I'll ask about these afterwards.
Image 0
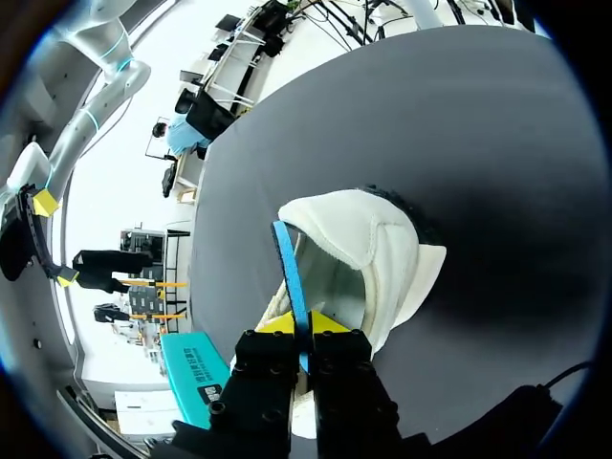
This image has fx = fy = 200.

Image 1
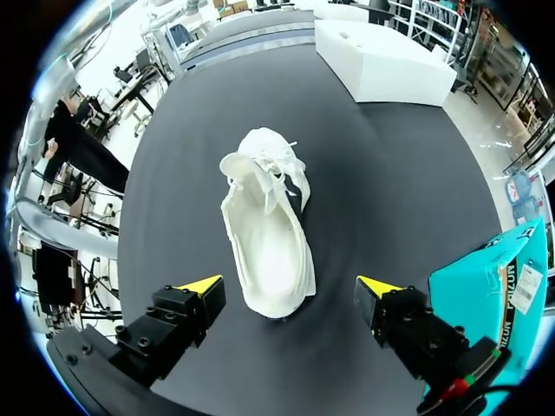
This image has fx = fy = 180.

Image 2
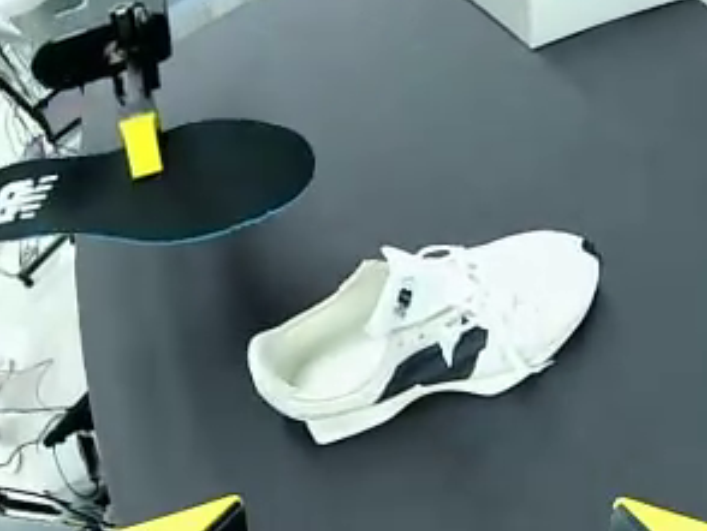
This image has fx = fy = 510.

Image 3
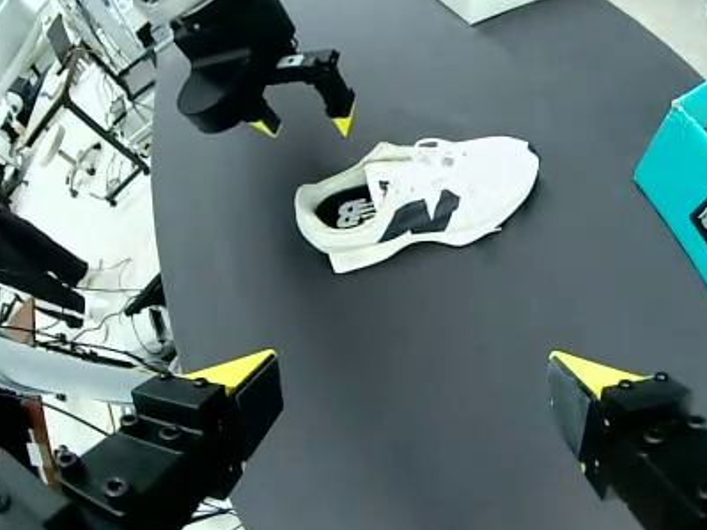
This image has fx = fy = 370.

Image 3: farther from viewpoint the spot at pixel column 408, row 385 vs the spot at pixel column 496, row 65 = spot at pixel column 496, row 65
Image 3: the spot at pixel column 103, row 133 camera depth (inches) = 60.6
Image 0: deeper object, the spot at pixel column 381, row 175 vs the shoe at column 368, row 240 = spot at pixel column 381, row 175
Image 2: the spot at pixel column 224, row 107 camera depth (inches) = 27.6
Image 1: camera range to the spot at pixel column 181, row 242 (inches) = 11.6
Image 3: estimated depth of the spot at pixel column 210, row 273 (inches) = 21.2
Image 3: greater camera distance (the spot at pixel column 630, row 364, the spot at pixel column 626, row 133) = spot at pixel column 626, row 133
